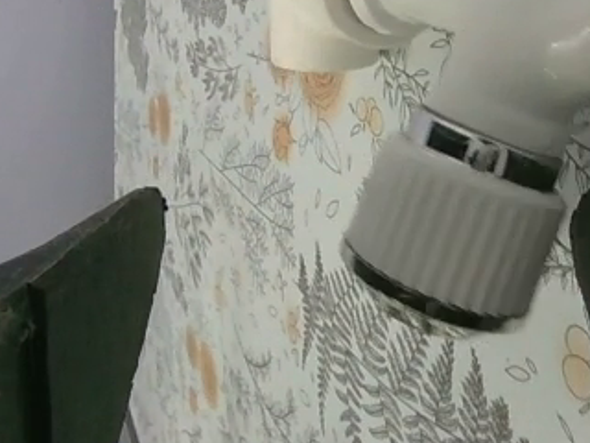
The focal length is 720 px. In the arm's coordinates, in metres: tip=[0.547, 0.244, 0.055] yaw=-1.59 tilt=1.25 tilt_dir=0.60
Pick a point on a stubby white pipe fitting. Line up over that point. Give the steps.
Stubby white pipe fitting: at (452, 229)
Spot straight below the gripper: (526, 195)
Error right in the picture: about 0.032 m, ignoring height (the point only appears left of the landing spot because of the viewpoint)
Error up in the picture: about 0.000 m
Picture right, in the arm's axes = (cos(yaw), sin(yaw)) = (cos(-1.59), sin(-1.59)) = (-0.019, -1.000)
Picture up, in the arm's axes = (-sin(yaw), cos(yaw)) = (1.000, -0.019)
Move = error right * picture right + error up * picture up = 0.032 * (-0.019, -1.000) + 0.000 * (1.000, -0.019) = (-0.001, -0.032) m
Target = tip + move = (0.547, 0.244) + (-0.001, -0.032) = (0.546, 0.212) m
Length of the move = sqrt((-0.001)^2 + (-0.032)^2) = 0.032 m
Lined up to begin with (within 0.02 m)? 0.032 >= 0.02, so no
